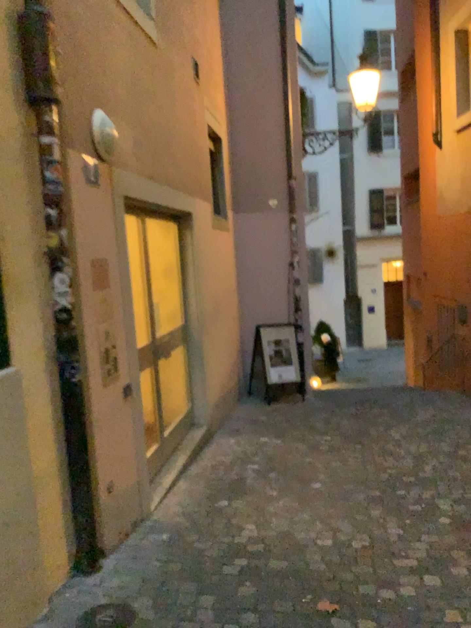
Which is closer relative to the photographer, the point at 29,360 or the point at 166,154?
the point at 29,360

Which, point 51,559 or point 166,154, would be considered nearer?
point 51,559

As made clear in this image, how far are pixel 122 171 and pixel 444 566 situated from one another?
3029mm

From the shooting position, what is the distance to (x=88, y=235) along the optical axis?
298 cm

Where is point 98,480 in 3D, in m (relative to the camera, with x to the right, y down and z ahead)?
(-0.77, 0.98, 2.95)

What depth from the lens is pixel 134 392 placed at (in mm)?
3561

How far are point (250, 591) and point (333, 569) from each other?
489 mm

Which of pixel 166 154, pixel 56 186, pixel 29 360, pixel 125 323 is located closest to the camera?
pixel 29 360

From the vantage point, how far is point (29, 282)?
2.43 metres

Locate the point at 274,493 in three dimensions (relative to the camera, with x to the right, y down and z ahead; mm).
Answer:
(305, 1408, 3959)

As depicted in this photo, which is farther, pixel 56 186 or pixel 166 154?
pixel 166 154

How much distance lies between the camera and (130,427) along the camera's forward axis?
11.1ft

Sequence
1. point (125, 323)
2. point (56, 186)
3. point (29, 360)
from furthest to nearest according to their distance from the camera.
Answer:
point (125, 323)
point (56, 186)
point (29, 360)

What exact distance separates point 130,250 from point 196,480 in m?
1.99

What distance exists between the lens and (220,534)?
323cm

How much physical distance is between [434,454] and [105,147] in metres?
3.84

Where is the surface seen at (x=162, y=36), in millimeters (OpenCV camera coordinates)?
(-624, -2323, 4496)

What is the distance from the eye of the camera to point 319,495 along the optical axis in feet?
12.7

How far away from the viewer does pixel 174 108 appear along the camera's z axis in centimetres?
480

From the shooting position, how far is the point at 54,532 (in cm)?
256

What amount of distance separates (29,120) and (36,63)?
29cm

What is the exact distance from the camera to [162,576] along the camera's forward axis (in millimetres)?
2701

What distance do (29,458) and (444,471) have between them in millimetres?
3325
